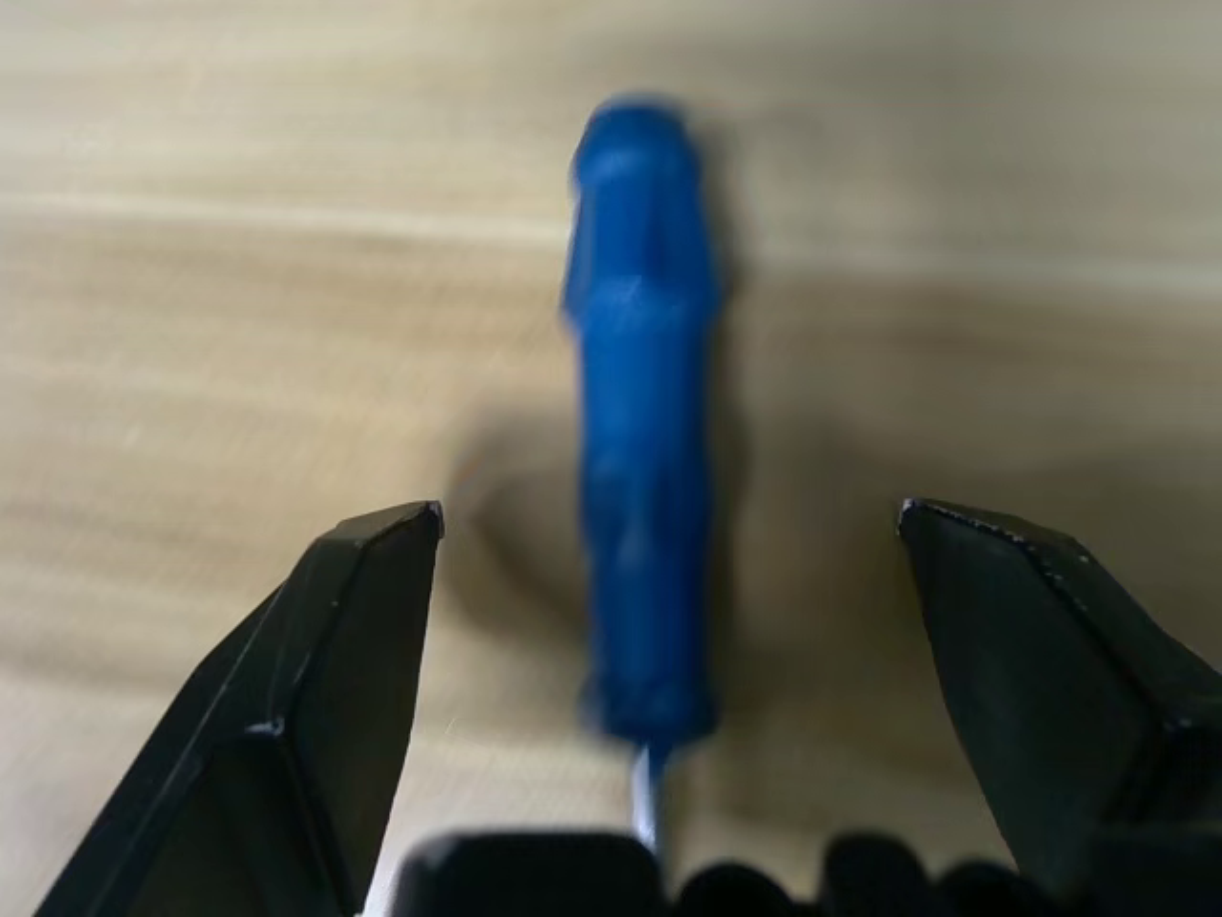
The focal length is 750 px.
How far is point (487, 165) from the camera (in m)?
0.127
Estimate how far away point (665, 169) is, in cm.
10.3
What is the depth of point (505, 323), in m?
0.121
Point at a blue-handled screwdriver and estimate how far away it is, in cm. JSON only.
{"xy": [642, 295], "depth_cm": 9.9}
